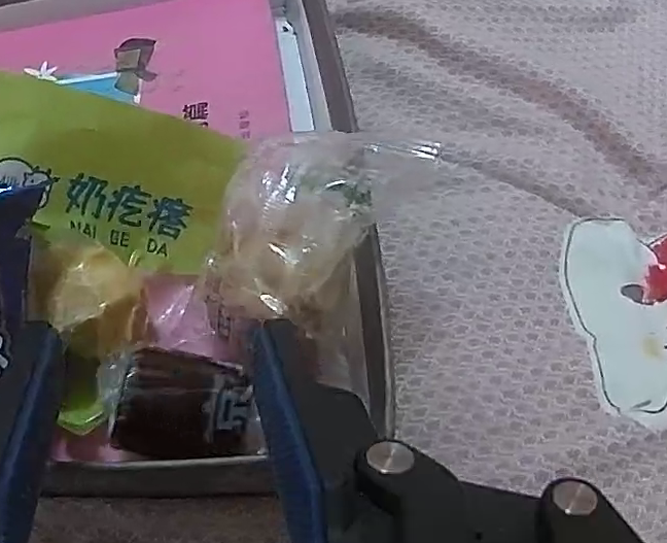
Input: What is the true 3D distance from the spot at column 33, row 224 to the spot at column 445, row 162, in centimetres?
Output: 13.2 cm.
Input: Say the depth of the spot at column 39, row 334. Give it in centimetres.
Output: 10.4 cm.
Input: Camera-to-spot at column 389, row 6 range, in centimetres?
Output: 23.9 cm.
